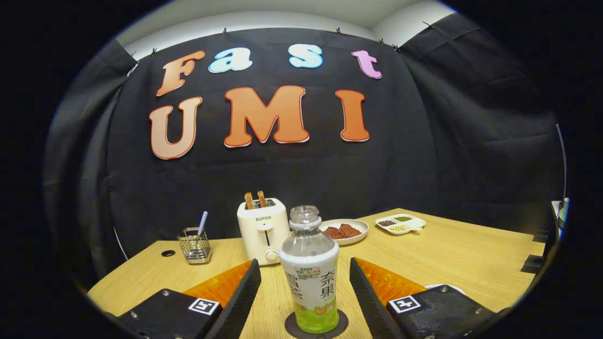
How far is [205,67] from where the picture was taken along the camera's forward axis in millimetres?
650

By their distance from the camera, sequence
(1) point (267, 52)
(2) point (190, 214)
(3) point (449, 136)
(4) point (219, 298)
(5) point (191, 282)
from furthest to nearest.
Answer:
(3) point (449, 136) → (1) point (267, 52) → (2) point (190, 214) → (5) point (191, 282) → (4) point (219, 298)

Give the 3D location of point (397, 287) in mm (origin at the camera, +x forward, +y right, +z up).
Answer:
(78, 60, -82)

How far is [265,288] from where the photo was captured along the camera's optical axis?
247 millimetres

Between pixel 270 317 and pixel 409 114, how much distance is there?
1.148 metres

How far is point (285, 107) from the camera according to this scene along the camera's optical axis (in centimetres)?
69.3

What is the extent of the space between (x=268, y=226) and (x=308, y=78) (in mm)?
728

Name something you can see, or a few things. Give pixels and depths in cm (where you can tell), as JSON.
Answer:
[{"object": "cream toaster", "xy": [263, 229], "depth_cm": 32.9}, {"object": "round dark coaster", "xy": [292, 329]}, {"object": "bottle", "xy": [309, 273]}, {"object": "wooden table", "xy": [473, 256]}, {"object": "round plate", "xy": [346, 232], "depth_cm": 47.6}, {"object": "small wire mesh holder", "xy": [194, 246]}]

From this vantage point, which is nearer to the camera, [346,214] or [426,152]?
[346,214]

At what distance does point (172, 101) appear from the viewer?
1.997 ft

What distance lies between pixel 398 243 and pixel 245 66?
0.960 meters

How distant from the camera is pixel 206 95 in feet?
2.091

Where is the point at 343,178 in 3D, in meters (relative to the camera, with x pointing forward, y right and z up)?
(0.734, 0.171, -0.040)

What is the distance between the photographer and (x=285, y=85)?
2.310 feet

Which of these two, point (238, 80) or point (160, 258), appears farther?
point (238, 80)

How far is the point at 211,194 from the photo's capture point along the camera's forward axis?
624 mm

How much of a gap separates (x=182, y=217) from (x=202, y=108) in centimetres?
51.4

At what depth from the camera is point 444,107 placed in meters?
0.834
